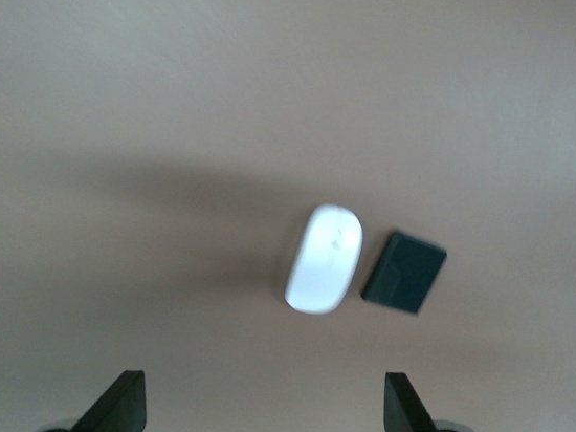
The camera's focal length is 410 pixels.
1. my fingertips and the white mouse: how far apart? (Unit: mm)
255
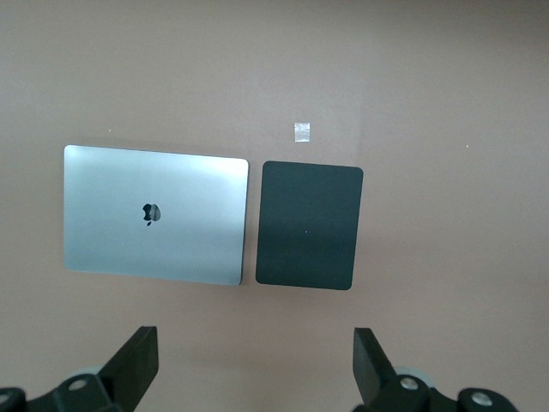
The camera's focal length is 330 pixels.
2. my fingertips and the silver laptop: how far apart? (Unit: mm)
436
